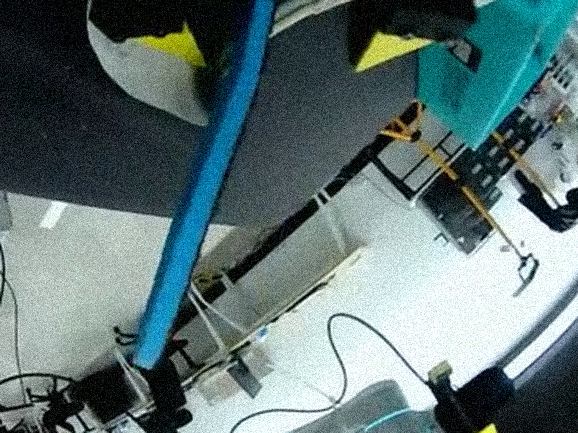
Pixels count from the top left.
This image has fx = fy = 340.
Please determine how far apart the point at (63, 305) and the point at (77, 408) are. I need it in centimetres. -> ~205 cm
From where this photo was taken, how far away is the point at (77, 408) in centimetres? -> ~282 cm
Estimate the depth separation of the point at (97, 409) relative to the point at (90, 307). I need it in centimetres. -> ~99 cm
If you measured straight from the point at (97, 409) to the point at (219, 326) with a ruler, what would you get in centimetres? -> ~209 cm
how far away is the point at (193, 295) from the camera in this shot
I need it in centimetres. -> ~302 cm
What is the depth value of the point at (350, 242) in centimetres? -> ~311 cm
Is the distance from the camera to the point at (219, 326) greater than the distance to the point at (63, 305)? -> yes
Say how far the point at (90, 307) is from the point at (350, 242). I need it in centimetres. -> ~229 cm
